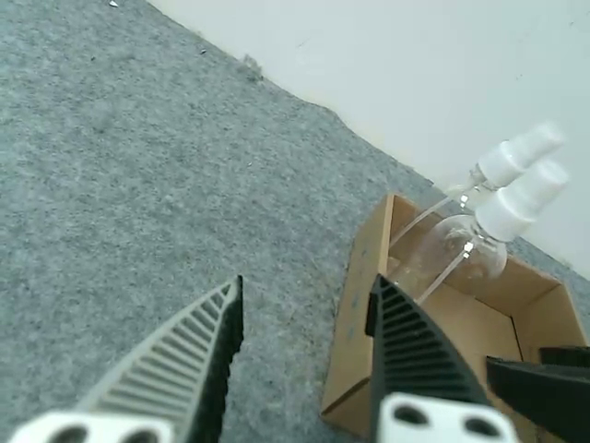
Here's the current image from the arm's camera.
Operator: How far does the camera sit from pixel (320, 196)?
Robot: roughly 389mm
Operator: At what distance from the camera does pixel (195, 365) appear?
Robot: roughly 94mm
Operator: How long would a straight line from pixel (71, 216) to pixel (55, 188) be?
Robot: roughly 26mm
Operator: Between pixel (183, 257) and pixel (466, 402), how far is it?
Robot: roughly 229mm
